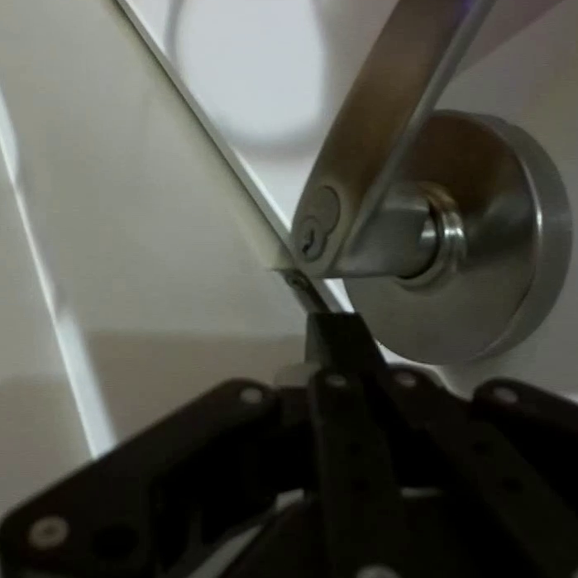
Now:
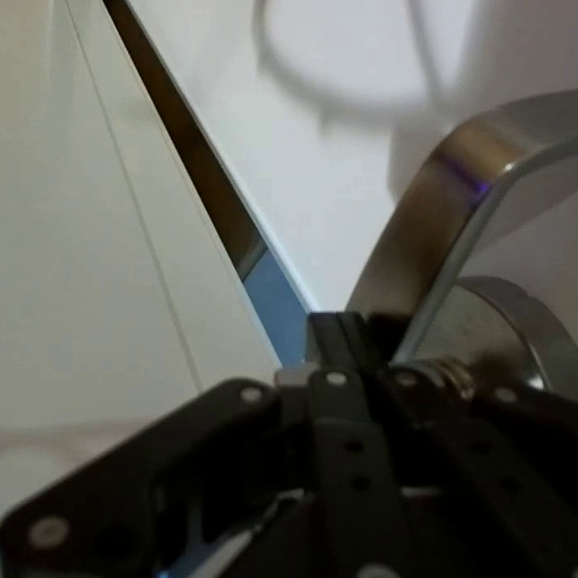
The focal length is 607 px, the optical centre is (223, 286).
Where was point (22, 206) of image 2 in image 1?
[47, 76]
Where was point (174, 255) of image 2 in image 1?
[197, 139]
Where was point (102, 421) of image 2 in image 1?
[175, 264]
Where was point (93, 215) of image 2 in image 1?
[116, 93]
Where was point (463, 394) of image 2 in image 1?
on the gripper
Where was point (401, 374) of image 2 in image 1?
on the gripper
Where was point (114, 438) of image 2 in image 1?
[189, 279]
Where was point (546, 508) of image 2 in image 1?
on the gripper
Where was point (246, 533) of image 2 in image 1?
on the gripper
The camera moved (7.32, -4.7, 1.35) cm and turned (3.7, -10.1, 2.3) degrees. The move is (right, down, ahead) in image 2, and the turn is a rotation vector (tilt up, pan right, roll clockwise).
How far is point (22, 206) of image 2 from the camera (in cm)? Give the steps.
Same point in image 1: (47, 76)
Lens distortion: small
With the camera's turn undone = (47, 76) rotated by (-3.7, 10.1, -2.3) degrees = (154, 130)
Shift in x = 154 − 22 = 132 px
Pixels from centre = 154 − 223 = -69 px
Depth = (focal length × move right − pixels from centre × move ahead) ÷ shift = (607 × 7.32 − (-69) × 1.35) ÷ 132 = (4443.24 − (-93.15)) ÷ 132 = 4536.39 ÷ 132 = 34.4 cm
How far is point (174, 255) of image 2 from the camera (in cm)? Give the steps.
Same point in image 1: (197, 139)
Lens distortion: small
With the camera's turn undone = (197, 139) rotated by (-3.7, 10.1, -2.3) degrees = (299, 178)
Shift in x = 299 − 174 = 125 px
Pixels from centre = 299 − 223 = 76 px
Depth = (focal length × move right − pixels from centre × move ahead) ÷ shift = (607 × 7.32 − 76 × 1.35) ÷ 125 = (4443.24 − 102.6) ÷ 125 = 4340.64 ÷ 125 = 34.7 cm
